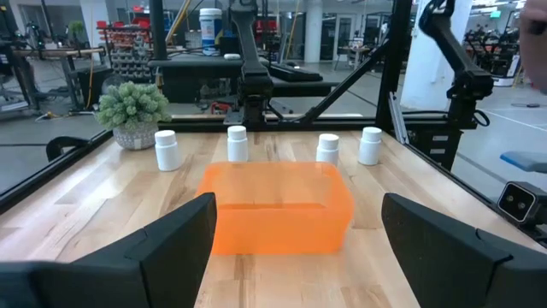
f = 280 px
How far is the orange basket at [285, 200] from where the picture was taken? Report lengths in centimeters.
44.9 centimeters
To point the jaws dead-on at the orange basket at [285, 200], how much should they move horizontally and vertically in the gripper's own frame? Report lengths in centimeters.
0.5 centimeters to the right, 16.5 centimeters down
